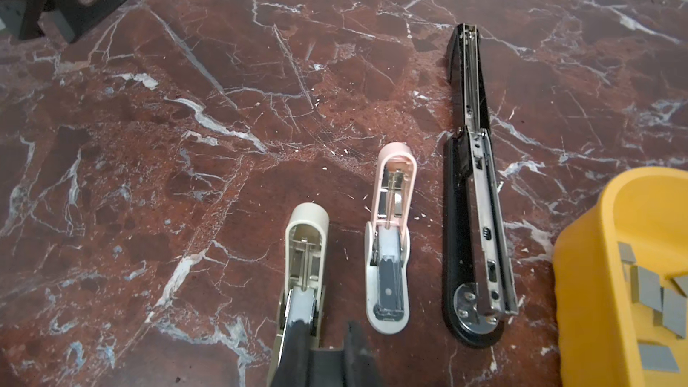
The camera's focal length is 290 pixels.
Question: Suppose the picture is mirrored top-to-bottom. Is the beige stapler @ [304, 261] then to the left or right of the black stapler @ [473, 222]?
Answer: left

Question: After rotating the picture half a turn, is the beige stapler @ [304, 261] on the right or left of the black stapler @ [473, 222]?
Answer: right

